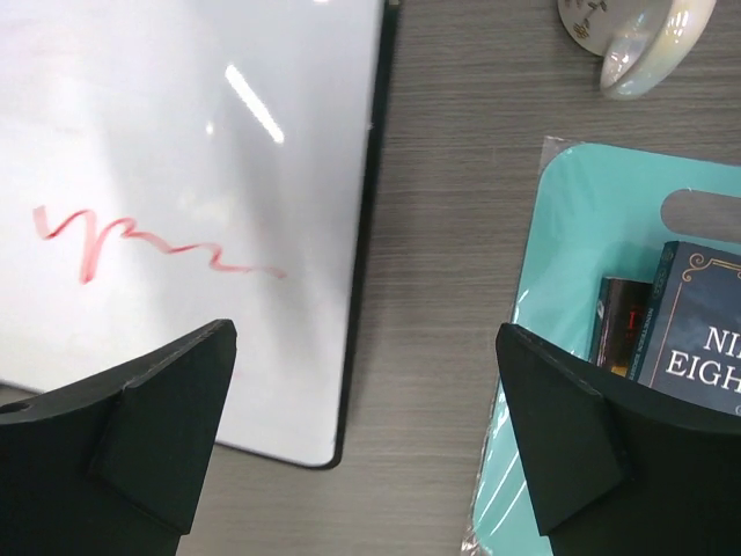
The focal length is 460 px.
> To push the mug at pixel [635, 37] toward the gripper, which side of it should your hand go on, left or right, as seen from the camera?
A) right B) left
A
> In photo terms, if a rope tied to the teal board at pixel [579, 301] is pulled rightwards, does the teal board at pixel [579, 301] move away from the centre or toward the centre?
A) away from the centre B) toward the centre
A
